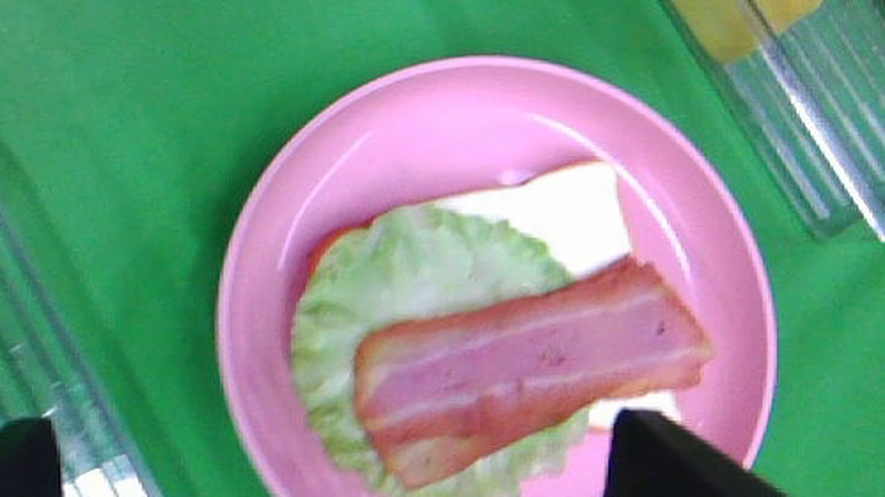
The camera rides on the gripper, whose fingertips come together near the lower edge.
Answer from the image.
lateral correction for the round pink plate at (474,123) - right: 6 cm
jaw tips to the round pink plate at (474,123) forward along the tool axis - 24 cm
